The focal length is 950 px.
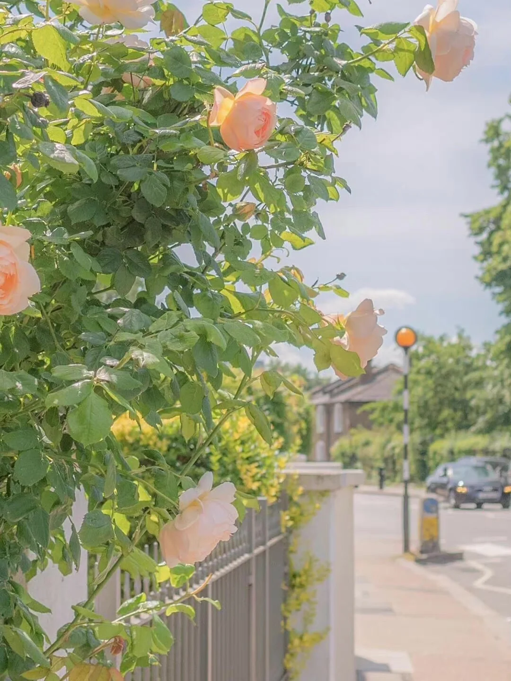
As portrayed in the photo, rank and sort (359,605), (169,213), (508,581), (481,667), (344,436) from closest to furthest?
(169,213), (481,667), (359,605), (508,581), (344,436)

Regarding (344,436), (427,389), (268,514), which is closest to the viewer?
(268,514)

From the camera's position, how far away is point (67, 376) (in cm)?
113

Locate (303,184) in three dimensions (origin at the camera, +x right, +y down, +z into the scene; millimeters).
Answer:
(80, -257, 1554)

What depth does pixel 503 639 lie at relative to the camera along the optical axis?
9141 mm

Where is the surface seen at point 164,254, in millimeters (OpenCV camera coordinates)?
(-149, -142, 1559)

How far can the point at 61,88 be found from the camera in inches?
47.5

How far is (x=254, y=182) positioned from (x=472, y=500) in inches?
1132

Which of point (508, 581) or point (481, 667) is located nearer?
point (481, 667)

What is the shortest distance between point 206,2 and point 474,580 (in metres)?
13.2

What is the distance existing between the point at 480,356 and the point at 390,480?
857cm

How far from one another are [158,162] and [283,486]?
14.9 ft

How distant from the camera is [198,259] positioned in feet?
5.06

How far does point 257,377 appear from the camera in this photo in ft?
5.68

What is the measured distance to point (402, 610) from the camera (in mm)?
10711

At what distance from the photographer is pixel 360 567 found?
49.3 ft

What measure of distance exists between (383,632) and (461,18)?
8550 mm

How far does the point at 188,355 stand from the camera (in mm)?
1393

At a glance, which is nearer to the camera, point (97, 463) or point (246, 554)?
point (97, 463)

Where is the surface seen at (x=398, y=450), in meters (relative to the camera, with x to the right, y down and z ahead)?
(7.78, 6.03, 51.62)

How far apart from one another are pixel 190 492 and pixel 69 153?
511 millimetres

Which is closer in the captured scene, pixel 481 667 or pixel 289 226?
pixel 289 226

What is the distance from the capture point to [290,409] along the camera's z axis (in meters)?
14.0
